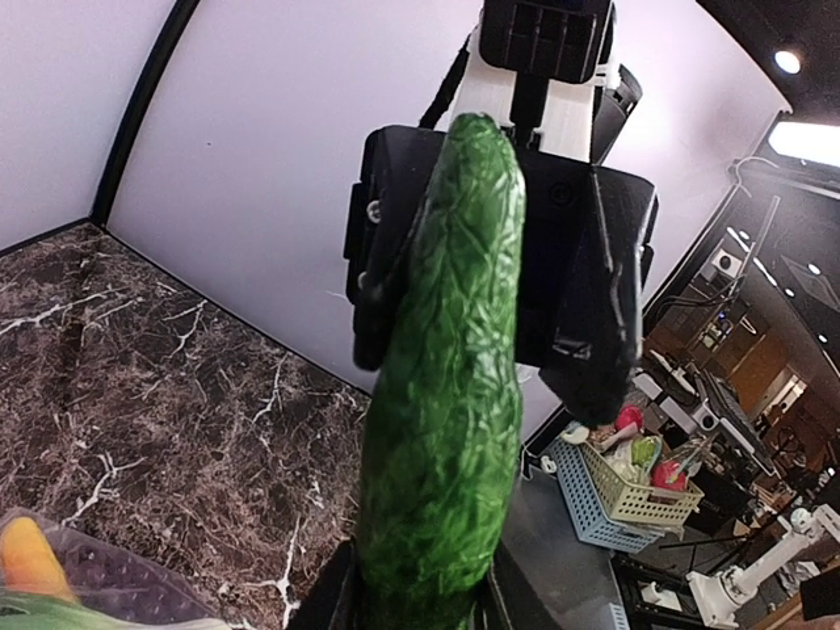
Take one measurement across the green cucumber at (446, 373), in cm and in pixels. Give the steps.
True size ≈ 2.2 cm
Edges: (383, 368), (516, 380)
Size in the image = √((516 - 383)² + (380 - 368)²) = 134 px
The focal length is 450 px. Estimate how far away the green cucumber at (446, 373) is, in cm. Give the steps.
Depth = focal length × true size / size in the image = 450 × 2.2 / 134 = 7.4 cm
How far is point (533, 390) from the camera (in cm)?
85.3
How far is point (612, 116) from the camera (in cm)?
18.7
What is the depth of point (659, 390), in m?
0.770
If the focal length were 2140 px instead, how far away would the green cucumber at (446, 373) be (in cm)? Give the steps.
Depth = focal length × true size / size in the image = 2140 × 2.2 / 134 = 35.1 cm
